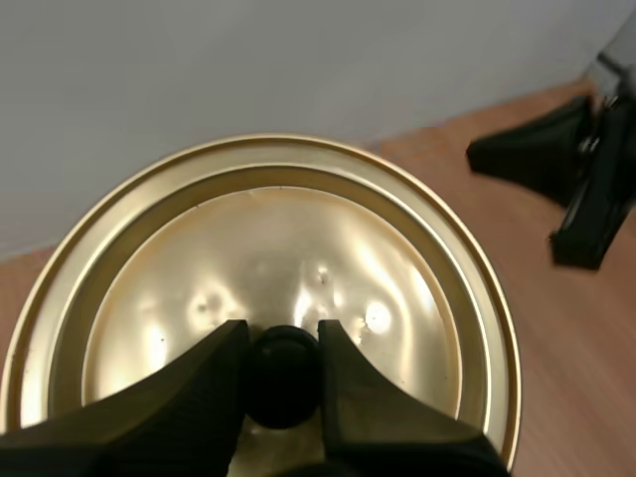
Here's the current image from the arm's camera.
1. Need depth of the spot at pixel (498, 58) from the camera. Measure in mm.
473 mm
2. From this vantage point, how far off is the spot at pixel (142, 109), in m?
0.286 m
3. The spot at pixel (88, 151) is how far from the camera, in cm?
29.3 cm
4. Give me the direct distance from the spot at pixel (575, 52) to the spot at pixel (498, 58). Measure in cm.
18.8 cm
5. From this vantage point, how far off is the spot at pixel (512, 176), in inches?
9.5 in
